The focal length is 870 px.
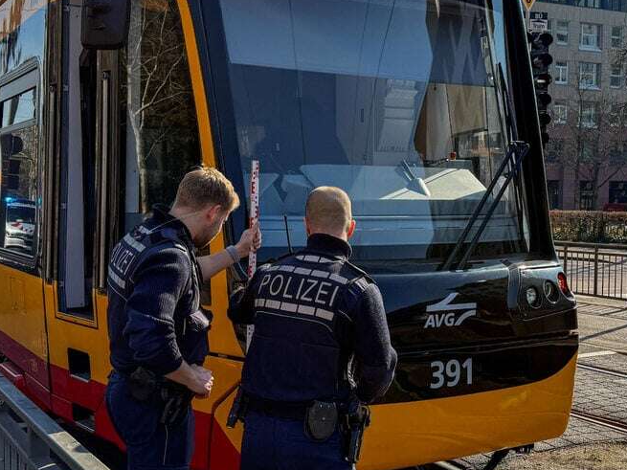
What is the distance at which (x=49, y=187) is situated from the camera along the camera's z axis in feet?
15.9

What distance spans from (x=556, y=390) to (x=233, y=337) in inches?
68.1

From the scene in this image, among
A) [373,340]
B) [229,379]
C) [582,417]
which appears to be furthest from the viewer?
[582,417]

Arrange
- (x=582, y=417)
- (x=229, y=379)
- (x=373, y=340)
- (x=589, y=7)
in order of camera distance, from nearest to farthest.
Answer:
1. (x=373, y=340)
2. (x=229, y=379)
3. (x=582, y=417)
4. (x=589, y=7)

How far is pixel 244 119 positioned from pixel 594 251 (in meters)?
12.9

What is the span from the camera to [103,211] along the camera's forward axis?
4428mm

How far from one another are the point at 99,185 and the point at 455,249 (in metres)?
1.85

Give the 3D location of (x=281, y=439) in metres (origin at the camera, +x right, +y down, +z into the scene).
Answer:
(-0.11, 0.73, 3.10)

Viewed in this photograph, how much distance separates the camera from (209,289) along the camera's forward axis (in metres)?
3.79

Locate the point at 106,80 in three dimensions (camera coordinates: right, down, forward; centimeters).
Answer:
(-106, -79, 446)

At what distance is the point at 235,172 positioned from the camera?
3.84m

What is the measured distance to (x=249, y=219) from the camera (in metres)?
3.77

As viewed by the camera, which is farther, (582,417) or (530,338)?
(582,417)

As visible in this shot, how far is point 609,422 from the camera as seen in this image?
680 centimetres

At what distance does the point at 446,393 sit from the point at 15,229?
3074 mm

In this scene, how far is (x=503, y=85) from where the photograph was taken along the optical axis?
4.69 meters

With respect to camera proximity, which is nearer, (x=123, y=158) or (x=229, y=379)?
(x=229, y=379)

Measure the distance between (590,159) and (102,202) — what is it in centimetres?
5295

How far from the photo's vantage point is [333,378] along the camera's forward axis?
3.09 metres

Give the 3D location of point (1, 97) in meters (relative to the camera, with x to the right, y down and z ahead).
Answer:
(-2.17, -0.96, 6.06)

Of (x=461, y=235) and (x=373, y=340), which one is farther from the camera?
(x=461, y=235)

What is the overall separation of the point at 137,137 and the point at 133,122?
0.08 m

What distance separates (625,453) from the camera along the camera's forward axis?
6030 millimetres
